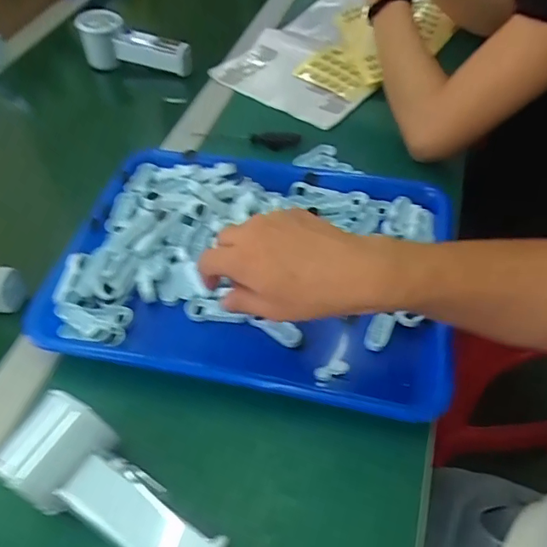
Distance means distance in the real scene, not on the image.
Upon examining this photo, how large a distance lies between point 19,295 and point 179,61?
37.4 centimetres

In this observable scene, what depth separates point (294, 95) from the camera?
626 millimetres

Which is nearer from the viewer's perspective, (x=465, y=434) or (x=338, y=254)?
(x=338, y=254)

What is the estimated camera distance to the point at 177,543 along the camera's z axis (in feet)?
0.95

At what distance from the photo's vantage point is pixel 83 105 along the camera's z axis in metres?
0.96

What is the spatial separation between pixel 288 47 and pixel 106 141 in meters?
0.51

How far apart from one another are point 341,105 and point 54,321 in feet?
1.38

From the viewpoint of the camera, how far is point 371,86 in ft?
2.04

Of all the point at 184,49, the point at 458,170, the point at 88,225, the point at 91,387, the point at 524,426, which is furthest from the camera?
the point at 524,426

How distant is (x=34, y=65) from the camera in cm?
75.3

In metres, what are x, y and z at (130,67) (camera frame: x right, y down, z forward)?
(-0.194, -0.279, 0.668)

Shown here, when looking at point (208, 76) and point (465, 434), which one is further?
point (465, 434)

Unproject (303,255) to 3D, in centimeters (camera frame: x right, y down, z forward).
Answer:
(1.8, -1.1, 30.5)

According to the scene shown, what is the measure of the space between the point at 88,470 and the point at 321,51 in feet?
1.90

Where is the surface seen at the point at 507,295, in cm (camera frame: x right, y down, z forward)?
(14.4, 1.4, 30.3)

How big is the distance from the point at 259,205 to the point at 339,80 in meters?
0.26

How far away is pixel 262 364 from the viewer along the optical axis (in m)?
0.41

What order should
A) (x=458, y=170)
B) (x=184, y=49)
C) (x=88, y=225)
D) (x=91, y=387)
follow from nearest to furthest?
(x=91, y=387) → (x=88, y=225) → (x=458, y=170) → (x=184, y=49)

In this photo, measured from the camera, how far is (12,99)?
767 mm

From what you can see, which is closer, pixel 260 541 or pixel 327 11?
pixel 260 541

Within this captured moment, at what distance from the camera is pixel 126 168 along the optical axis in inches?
19.30

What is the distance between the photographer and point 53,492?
0.30 metres

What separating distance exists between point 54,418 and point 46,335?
0.305ft
